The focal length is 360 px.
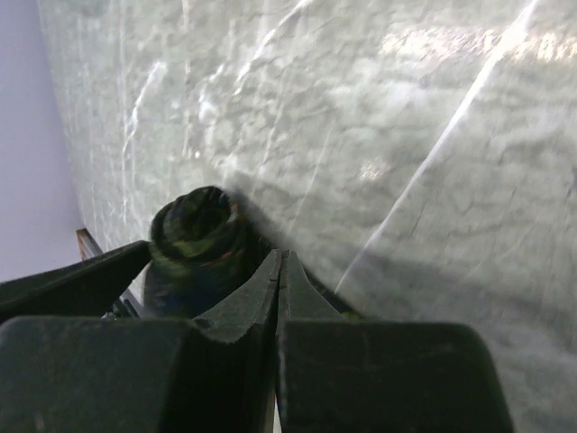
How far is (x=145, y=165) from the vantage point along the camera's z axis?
332 millimetres

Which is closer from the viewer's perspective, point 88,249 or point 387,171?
point 387,171

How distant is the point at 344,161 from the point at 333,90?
29mm

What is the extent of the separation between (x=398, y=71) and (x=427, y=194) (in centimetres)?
4.3

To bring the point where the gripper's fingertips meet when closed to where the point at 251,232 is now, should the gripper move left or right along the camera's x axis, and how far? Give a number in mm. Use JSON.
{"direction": "left", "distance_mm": 21}

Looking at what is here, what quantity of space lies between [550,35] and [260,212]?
14.9cm

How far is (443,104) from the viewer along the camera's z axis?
0.365 ft

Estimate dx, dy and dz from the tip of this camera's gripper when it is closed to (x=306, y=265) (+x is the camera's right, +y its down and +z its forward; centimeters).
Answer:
(1.1, 0.8, 3.3)

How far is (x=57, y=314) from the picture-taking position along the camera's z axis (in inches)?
6.28

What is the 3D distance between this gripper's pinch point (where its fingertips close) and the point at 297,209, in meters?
0.036

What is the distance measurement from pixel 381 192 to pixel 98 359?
0.119 metres

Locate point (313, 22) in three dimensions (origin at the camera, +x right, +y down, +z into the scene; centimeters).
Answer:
(0.7, -7.8, 14.3)

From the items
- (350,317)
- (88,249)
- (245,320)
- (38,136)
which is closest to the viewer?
(245,320)

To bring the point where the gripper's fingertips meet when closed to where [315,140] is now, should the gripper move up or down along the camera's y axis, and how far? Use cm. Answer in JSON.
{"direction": "up", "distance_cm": 5.1}

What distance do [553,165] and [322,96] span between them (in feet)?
0.287

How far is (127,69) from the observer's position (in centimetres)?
31.3

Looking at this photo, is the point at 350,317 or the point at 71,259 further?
the point at 71,259

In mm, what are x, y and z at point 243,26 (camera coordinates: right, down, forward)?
(-26, -94, 177)

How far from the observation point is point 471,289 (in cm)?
11.8

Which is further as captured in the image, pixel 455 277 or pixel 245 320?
pixel 455 277

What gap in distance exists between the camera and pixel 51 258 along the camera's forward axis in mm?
712

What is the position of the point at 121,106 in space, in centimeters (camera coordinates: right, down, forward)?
(-17.3, -10.7, 34.9)

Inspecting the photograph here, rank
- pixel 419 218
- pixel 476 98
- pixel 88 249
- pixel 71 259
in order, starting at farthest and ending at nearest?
pixel 71 259 > pixel 88 249 > pixel 419 218 > pixel 476 98

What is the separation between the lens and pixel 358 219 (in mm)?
149

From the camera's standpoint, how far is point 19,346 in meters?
0.032

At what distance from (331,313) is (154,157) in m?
0.274

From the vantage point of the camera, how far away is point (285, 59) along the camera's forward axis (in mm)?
160
